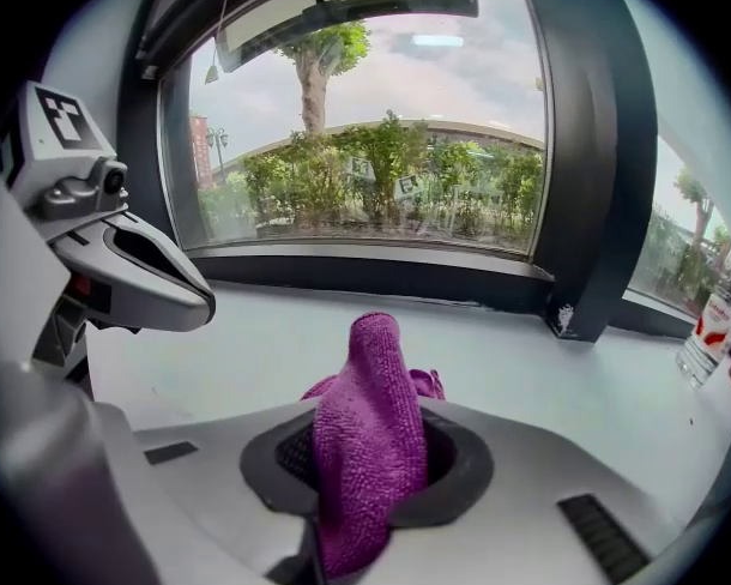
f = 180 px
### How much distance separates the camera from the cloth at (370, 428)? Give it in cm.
6.1cm

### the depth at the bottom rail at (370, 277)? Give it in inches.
9.0in

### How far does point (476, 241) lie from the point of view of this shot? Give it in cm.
25.0cm

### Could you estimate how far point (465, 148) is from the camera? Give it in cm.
19.7cm

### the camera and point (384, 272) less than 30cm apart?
yep

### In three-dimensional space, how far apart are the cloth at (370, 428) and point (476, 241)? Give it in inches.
11.3in

